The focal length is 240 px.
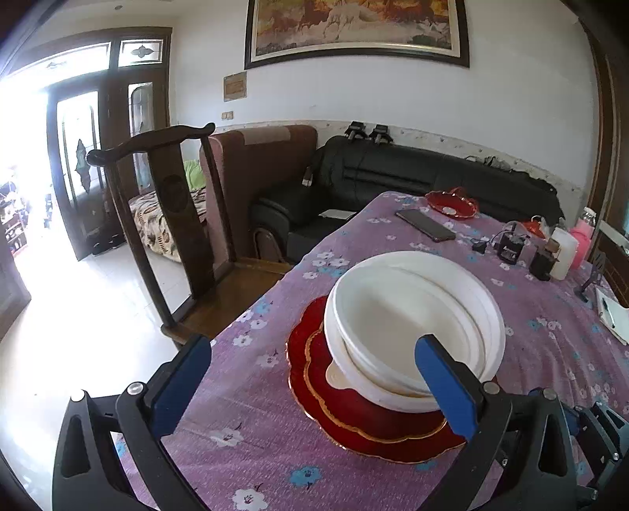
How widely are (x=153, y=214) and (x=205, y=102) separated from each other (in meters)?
1.489

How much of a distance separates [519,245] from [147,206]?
2374mm

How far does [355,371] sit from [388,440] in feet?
0.232

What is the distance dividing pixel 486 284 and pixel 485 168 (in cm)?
139.1

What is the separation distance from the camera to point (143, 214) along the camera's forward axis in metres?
1.672

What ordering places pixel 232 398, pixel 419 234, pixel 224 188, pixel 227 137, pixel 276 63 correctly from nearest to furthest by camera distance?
pixel 232 398
pixel 419 234
pixel 227 137
pixel 224 188
pixel 276 63

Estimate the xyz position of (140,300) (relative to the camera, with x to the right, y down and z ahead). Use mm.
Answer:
(-1220, 253, 1366)

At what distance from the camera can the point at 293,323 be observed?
0.269 m

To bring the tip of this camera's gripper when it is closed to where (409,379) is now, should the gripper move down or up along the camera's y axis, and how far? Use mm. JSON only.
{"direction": "down", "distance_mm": 36}

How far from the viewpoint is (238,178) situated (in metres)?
1.212

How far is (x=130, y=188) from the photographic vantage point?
212.6 cm

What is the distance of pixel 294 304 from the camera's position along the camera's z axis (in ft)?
0.978

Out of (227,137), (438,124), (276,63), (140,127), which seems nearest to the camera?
(227,137)

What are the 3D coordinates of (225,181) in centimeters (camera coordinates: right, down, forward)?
(-46.1, -42.9, 114.4)

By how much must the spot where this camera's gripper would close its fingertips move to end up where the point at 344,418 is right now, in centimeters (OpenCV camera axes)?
(2.4, 8.4, 2.8)

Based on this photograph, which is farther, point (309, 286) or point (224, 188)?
point (224, 188)

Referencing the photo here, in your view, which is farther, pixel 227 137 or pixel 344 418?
pixel 227 137

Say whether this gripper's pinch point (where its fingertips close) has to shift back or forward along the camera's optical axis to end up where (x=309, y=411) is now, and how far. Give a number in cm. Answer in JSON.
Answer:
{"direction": "forward", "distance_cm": 1.9}

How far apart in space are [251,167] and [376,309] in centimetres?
126.9

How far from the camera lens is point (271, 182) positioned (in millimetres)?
1451

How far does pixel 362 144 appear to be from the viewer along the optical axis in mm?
1519

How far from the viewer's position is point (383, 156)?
1460mm

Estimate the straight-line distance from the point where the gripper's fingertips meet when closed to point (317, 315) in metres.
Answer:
0.113

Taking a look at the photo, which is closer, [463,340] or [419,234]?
[463,340]

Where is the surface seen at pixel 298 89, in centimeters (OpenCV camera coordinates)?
(-12.5, -146.5, 164.1)

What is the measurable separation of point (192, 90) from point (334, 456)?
322.5 centimetres

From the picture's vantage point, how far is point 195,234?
65.6cm
